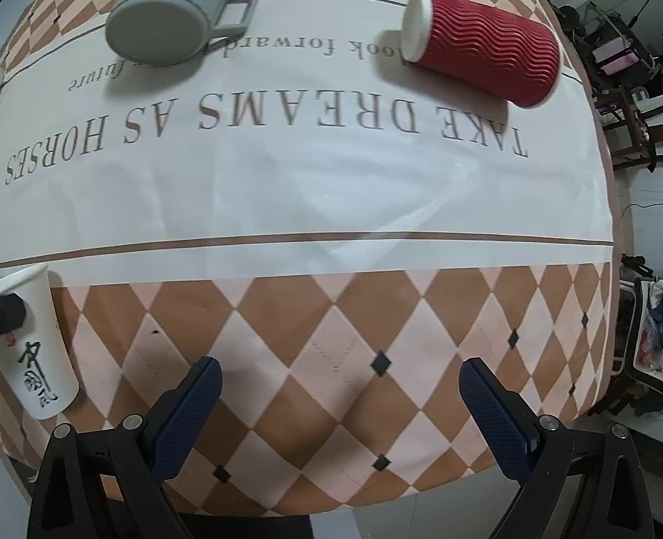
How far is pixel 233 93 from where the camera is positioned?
0.149m

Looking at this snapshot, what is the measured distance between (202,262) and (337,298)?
79 millimetres

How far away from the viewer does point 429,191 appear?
0.171 meters

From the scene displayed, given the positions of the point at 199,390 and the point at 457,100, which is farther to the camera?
the point at 457,100

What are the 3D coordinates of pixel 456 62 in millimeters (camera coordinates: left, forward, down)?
(-78, 139, -133)

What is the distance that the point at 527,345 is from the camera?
0.623ft

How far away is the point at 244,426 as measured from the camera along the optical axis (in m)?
0.155

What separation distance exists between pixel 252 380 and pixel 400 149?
6.48 inches

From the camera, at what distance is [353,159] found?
6.39 inches

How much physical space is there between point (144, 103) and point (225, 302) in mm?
143

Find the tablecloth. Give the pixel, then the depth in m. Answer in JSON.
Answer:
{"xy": [342, 183], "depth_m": 0.162}

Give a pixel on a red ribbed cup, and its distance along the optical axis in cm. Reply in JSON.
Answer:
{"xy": [478, 48], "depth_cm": 12.3}

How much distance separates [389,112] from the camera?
0.541 ft

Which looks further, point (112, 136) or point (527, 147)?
point (527, 147)

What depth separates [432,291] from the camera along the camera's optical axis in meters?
0.173

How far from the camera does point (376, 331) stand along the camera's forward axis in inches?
6.60

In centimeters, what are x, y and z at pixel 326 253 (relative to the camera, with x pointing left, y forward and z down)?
(0.3, 16.2, -0.9)
